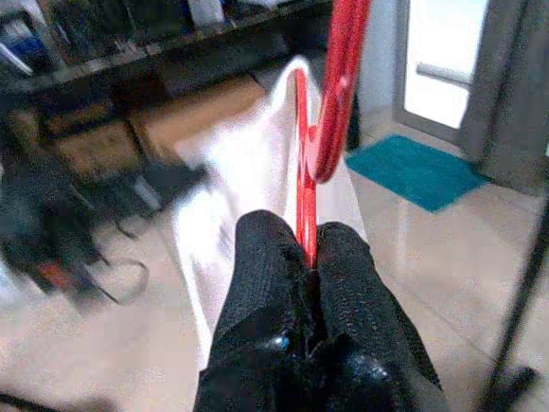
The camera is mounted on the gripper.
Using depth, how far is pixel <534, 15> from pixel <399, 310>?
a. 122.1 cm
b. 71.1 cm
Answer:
a
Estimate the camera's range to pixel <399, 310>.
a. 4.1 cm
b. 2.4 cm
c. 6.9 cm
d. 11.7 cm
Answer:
c
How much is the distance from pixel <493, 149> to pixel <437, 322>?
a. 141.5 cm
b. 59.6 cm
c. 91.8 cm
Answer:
b
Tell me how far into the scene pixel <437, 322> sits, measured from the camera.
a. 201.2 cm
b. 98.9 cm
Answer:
b
